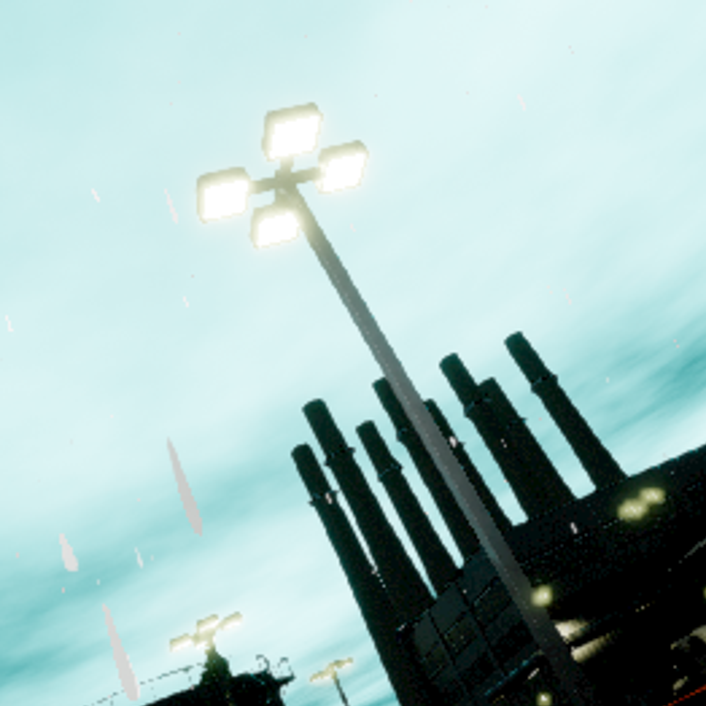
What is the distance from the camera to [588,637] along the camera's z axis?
5876 centimetres

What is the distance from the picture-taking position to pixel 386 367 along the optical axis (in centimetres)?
1022

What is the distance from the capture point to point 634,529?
65595 millimetres

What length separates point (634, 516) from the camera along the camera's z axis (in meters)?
66.2

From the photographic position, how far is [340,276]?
35.5ft

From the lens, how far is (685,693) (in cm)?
5168

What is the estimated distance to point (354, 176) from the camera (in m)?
12.2

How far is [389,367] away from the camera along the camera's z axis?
401 inches

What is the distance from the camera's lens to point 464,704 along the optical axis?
74428mm
